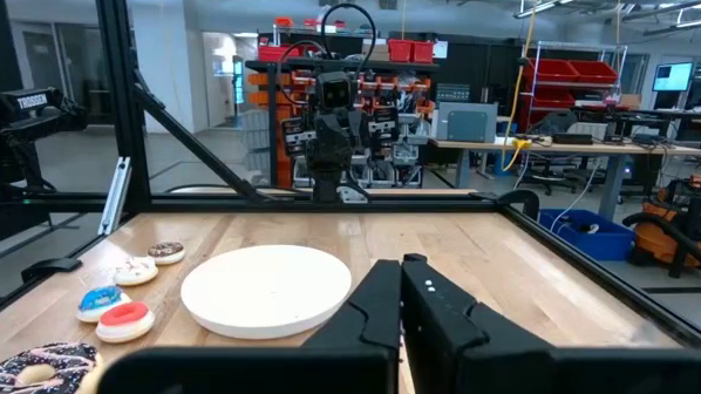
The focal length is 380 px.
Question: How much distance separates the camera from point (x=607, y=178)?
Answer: 2.71 meters

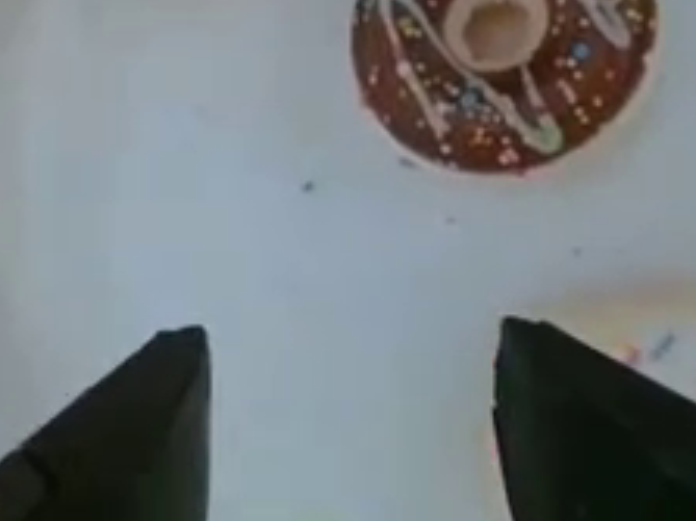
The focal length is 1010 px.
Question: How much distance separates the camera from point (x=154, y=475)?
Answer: 0.08 meters

